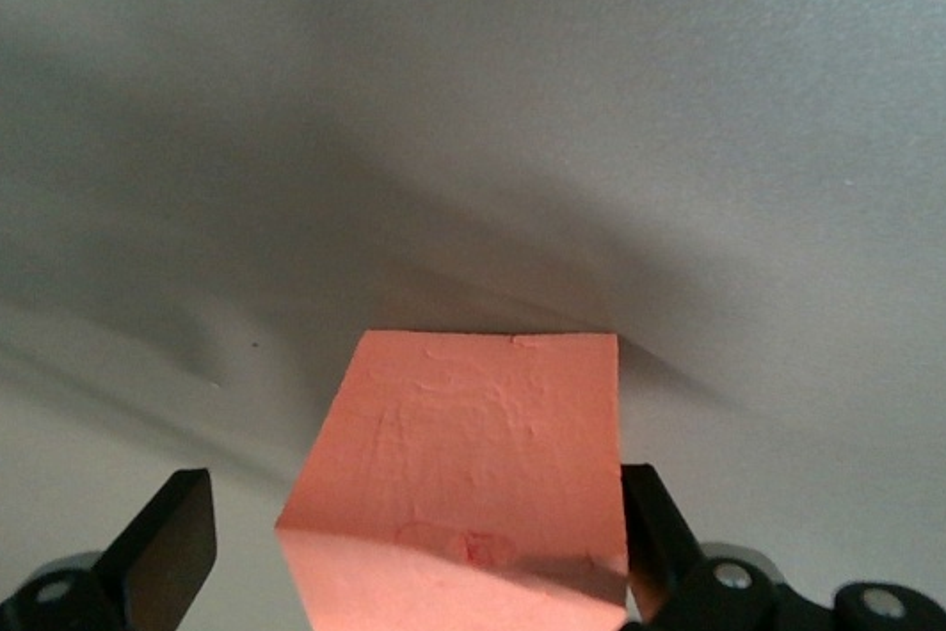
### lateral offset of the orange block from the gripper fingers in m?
About 0.008 metres to the right, I think.

